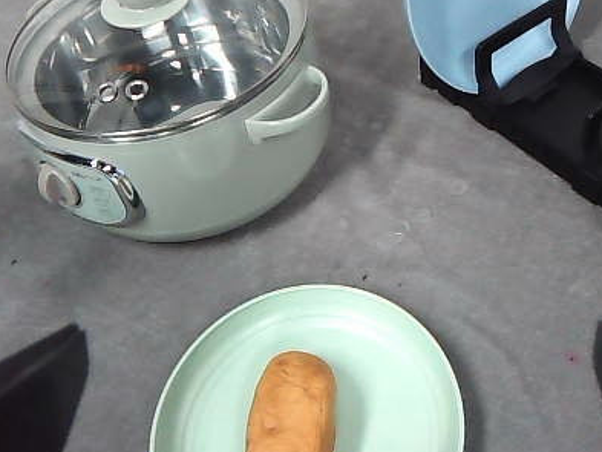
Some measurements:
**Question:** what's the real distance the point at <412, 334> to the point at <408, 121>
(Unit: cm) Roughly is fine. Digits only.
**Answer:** 23

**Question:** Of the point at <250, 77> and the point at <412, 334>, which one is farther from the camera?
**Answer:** point at <250, 77>

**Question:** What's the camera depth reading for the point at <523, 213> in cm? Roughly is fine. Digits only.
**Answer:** 55

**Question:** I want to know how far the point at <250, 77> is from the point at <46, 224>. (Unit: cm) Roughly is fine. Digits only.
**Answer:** 22

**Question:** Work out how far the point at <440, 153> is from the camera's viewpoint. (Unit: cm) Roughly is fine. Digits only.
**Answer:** 61

